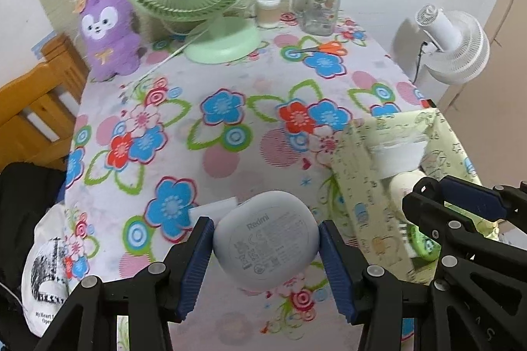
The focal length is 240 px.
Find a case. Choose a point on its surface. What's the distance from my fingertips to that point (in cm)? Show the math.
Where the fingertips would meet: at (263, 223), depth ≈ 13.1 cm
Case: at (266, 240), depth ≈ 10.6 cm
Forward = object depth − fingertip depth = 10.6 − 13.1 = -2.5 cm
Right of the fingertips ≈ 0.1 cm
Down from the fingertips ≈ 0.1 cm
Distance = √(forward² + right² + down²) = √((-2.5)² + 0.1² + 0.1²) = 2.5 cm
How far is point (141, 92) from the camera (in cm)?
41.7
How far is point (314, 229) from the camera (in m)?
0.111
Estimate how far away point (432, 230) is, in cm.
9.9
